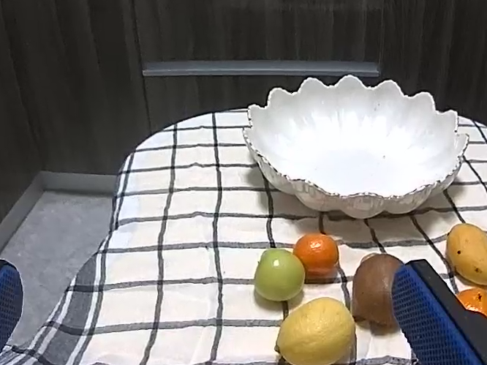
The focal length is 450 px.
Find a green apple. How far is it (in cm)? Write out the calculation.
Location: (278, 275)
Edges: (254, 274), (304, 274)
Size in the image = 304 − 254 = 50 px
Real size ≈ 4.5 cm
Distance = focal length × real size ÷ size in the image = 450 × 4.5 ÷ 50 = 40.5 cm
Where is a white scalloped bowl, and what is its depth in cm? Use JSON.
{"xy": [359, 151], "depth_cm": 60.2}
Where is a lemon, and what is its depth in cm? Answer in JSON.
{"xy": [315, 333], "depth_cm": 30.6}
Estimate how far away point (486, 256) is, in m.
0.370
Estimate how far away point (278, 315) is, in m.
0.381
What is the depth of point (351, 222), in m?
0.483
